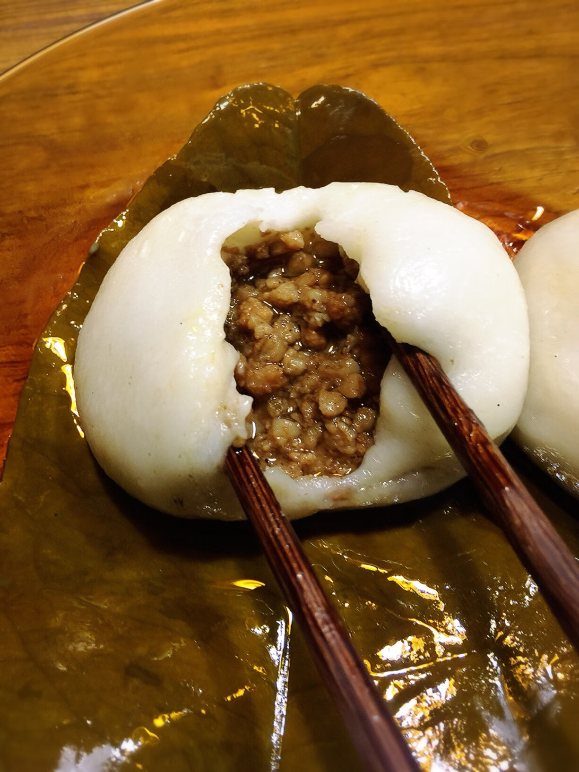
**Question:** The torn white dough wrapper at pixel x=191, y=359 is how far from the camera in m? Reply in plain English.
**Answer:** The torn white dough wrapper at pixel x=191, y=359 sits 0.117 metres from the camera.

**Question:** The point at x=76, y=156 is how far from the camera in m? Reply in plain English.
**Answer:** The point at x=76, y=156 sits 0.163 metres from the camera.

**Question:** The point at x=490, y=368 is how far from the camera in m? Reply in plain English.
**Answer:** The point at x=490, y=368 sits 0.123 metres from the camera.

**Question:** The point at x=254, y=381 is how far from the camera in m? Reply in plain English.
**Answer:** The point at x=254, y=381 sits 0.122 metres from the camera.

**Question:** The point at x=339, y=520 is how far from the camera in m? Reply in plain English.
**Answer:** The point at x=339, y=520 sits 0.138 metres from the camera.

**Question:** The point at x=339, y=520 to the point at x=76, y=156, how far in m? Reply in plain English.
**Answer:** The point at x=76, y=156 lies at a distance from the point at x=339, y=520 of about 0.091 metres.

